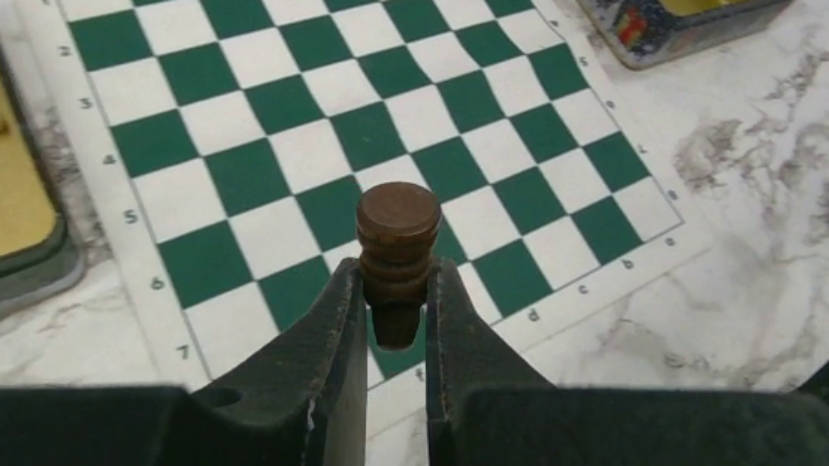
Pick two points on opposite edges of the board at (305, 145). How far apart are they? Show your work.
Actual size: about 33.4 cm
Endpoints: (86, 181), (616, 96)
Size in pixels = sqrt((616 - 86)^2 + (181 - 96)^2) = 537 px
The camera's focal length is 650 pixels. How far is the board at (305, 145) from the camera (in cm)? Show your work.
Depth = focal length * actual size / size in pixels = 650 * 33.4 / 537 = 40.4 cm
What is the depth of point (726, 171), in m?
0.451
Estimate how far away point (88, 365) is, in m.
0.291
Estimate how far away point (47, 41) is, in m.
0.357
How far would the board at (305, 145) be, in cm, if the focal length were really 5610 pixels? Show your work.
Depth = focal length * actual size / size in pixels = 5610 * 33.4 / 537 = 348.9 cm
